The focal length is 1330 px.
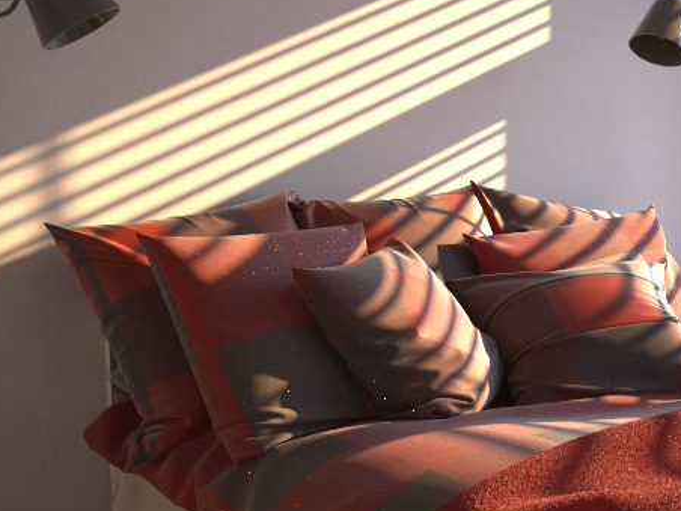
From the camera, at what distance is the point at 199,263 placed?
330 centimetres

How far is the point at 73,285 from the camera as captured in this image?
375 cm

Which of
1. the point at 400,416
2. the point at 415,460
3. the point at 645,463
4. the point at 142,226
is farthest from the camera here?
the point at 142,226

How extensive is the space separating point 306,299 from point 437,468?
67 centimetres

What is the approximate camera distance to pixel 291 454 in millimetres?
3109

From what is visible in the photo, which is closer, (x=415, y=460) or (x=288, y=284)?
(x=415, y=460)

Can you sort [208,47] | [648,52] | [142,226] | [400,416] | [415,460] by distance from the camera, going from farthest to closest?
[648,52]
[208,47]
[142,226]
[400,416]
[415,460]

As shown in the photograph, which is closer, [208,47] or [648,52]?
[208,47]

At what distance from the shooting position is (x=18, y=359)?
368cm

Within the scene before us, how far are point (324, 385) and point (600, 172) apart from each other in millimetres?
1890

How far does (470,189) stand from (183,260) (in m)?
1.25

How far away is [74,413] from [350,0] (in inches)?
58.2

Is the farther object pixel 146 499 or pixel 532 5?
pixel 532 5

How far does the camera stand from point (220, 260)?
3.33 m

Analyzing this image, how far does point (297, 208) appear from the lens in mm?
3900

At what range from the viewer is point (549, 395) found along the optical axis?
3.39 metres

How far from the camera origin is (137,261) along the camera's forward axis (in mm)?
3484

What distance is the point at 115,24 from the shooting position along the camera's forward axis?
375 cm

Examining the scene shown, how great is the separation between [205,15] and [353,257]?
0.82m

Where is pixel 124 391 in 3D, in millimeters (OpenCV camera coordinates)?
(-588, 374, 3737)

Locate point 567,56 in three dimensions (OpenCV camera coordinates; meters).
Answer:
(0.79, -0.70, 4.64)

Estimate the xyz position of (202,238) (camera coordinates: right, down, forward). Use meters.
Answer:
(-0.34, -0.04, 3.37)

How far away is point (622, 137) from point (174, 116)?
178cm
